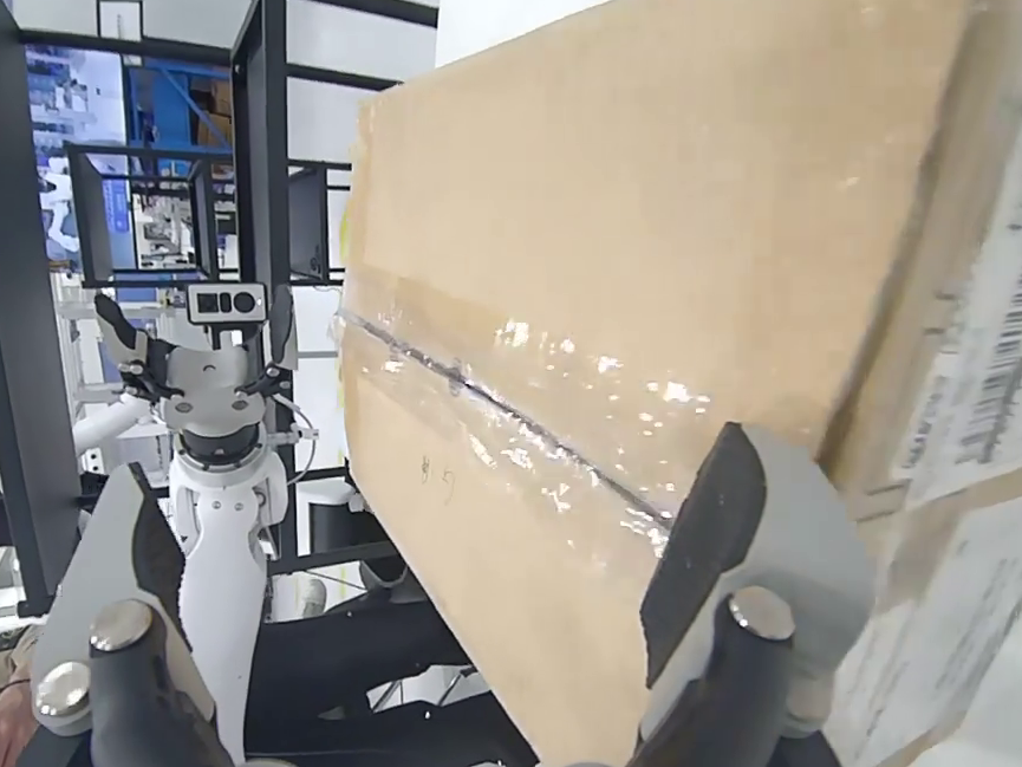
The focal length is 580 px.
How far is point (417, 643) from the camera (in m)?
0.933
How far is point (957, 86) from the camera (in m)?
0.080
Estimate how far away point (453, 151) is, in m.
0.217
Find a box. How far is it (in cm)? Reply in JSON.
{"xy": [880, 214], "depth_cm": 9.0}
